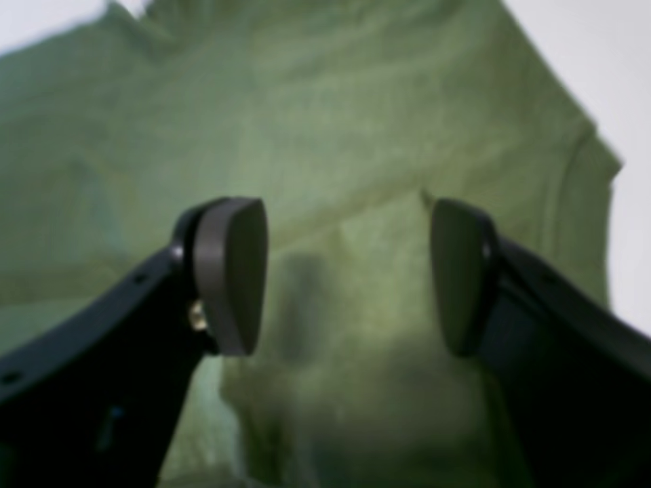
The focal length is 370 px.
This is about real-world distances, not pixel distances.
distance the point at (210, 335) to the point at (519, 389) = 73 mm
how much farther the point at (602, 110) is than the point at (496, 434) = 32 mm
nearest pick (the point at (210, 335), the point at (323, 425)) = the point at (210, 335)
